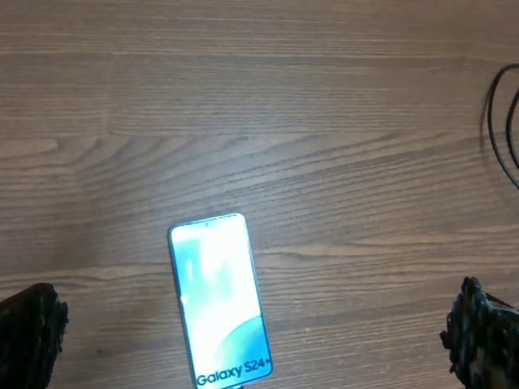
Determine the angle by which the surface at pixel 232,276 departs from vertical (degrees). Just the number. 90
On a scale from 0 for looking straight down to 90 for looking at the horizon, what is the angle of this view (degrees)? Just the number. 15
